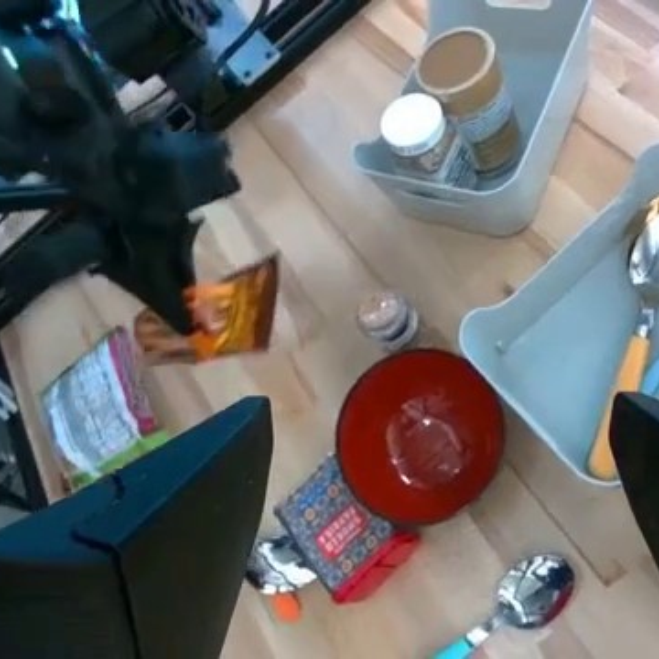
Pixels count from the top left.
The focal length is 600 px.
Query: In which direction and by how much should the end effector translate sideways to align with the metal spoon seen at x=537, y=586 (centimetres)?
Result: 7.6 to the right
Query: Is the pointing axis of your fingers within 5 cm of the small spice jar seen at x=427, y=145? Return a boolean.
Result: true
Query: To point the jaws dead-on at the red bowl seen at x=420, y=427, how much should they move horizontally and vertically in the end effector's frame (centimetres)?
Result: 0.4 to the right, 15.7 down
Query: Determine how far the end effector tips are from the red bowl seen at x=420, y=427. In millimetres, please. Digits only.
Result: 311
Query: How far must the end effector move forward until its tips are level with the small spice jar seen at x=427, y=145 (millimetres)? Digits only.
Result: 330
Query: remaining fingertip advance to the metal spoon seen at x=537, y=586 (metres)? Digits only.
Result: 0.194
